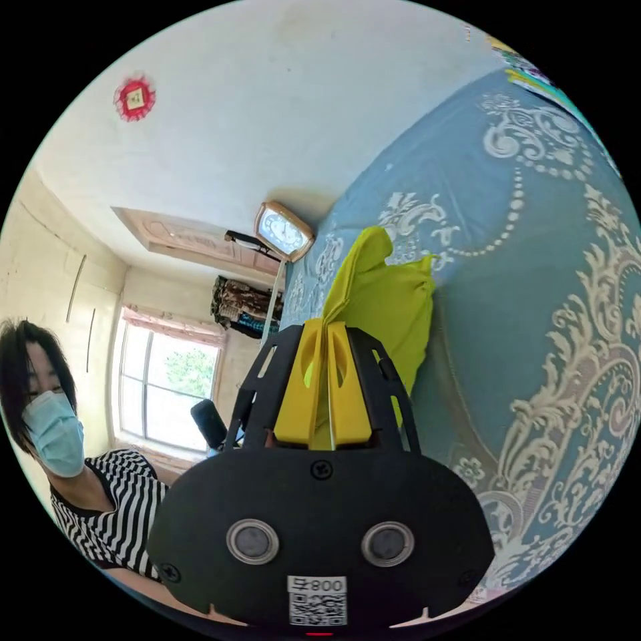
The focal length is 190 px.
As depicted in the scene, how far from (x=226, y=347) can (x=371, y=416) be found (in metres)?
3.110

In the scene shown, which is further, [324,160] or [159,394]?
[159,394]

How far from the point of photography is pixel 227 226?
1.051 m

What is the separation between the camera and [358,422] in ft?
0.207

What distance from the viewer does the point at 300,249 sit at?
995 millimetres

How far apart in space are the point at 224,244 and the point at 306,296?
3.887 ft

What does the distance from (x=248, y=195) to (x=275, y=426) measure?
103.2 centimetres

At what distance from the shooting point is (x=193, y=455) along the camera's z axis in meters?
2.492

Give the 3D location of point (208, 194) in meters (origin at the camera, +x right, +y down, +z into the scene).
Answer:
(-0.605, -0.701, 0.745)

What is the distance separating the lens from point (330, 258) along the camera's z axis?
25.20 inches

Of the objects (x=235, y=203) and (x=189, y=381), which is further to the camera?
(x=189, y=381)

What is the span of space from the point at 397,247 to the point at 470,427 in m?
0.326

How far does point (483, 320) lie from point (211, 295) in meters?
3.163

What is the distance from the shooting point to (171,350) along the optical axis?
99.29 inches

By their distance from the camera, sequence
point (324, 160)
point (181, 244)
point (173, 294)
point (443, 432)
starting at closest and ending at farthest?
point (443, 432) → point (324, 160) → point (181, 244) → point (173, 294)

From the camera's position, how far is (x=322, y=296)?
63.6 cm

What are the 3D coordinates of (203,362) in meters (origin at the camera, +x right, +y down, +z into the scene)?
(-1.968, 0.597, 2.714)

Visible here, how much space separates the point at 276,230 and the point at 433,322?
0.983 metres

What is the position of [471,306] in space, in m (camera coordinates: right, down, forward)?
(0.182, -0.023, 0.183)

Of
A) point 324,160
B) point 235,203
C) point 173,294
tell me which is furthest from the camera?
point 173,294

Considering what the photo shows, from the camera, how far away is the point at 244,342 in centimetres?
285.0

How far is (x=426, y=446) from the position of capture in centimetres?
18.6

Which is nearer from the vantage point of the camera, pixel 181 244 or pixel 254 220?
pixel 254 220
